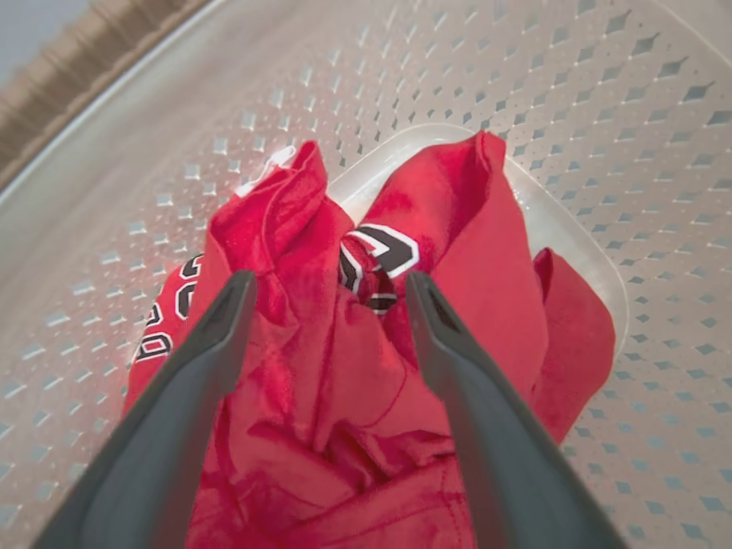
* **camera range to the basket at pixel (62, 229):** 8.6 centimetres
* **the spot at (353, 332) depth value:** 12.4 centimetres
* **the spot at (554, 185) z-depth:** 20.6 centimetres
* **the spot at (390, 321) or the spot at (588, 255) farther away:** The spot at (588, 255)
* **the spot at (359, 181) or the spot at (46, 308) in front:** The spot at (46, 308)
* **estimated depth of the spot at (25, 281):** 8.5 centimetres
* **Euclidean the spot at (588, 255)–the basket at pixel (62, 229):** 24.1 centimetres
